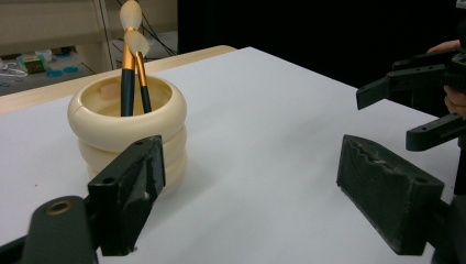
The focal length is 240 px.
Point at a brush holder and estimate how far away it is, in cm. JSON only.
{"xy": [107, 131], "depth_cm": 18.7}
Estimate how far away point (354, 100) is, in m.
0.476
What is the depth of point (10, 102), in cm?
38.5
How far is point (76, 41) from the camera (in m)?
1.406
